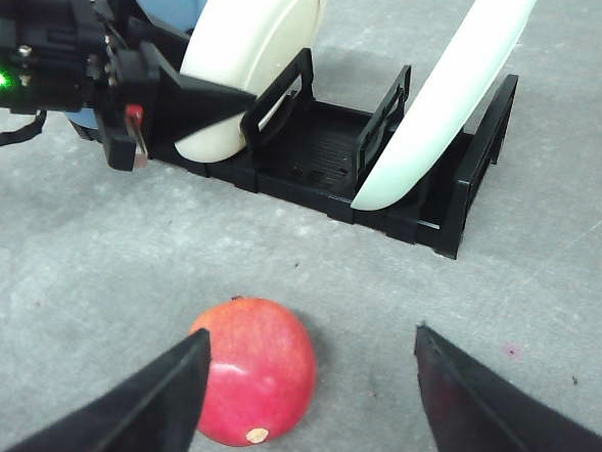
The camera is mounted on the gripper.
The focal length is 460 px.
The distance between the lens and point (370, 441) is 26.8 cm.
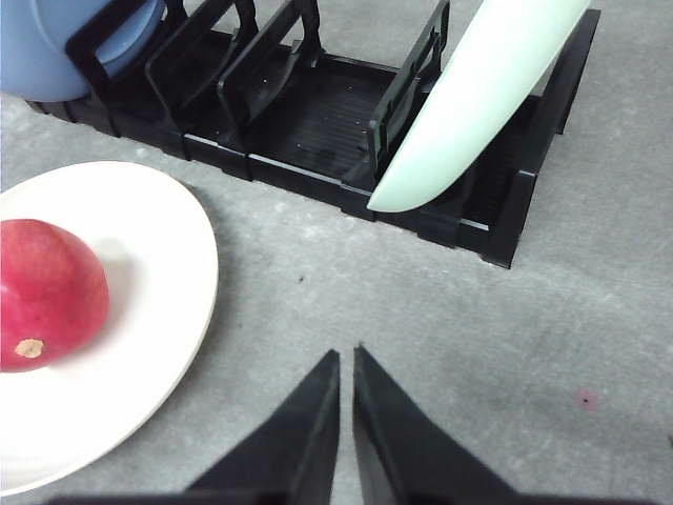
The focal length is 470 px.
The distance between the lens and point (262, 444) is 8.0 cm.
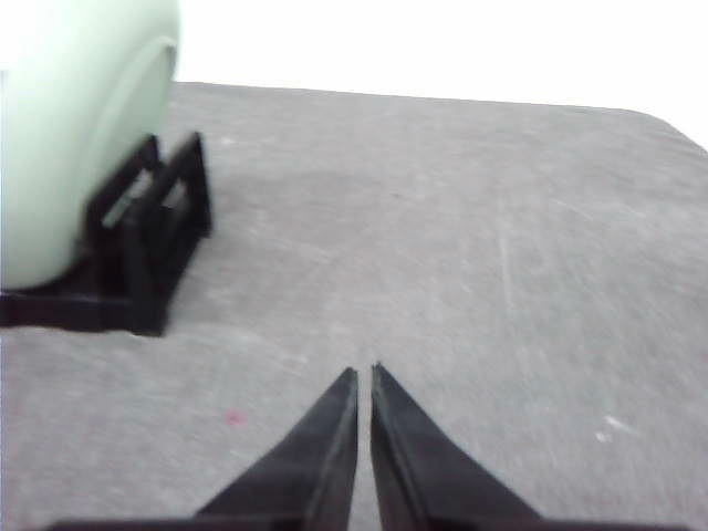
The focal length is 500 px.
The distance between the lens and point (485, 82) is 67.9 cm.
